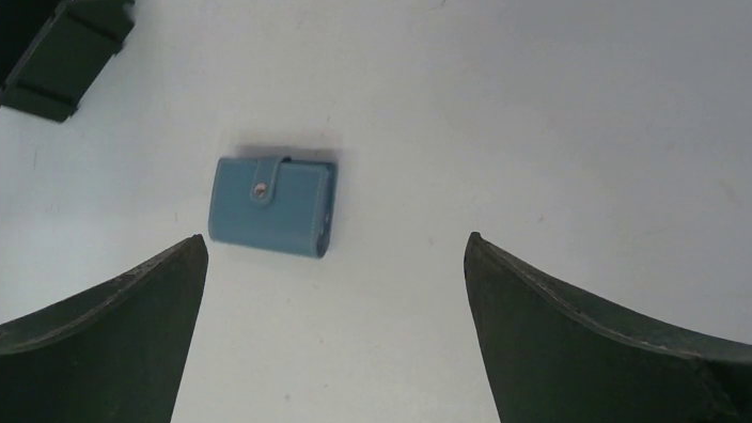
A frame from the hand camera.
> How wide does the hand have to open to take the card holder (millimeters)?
74
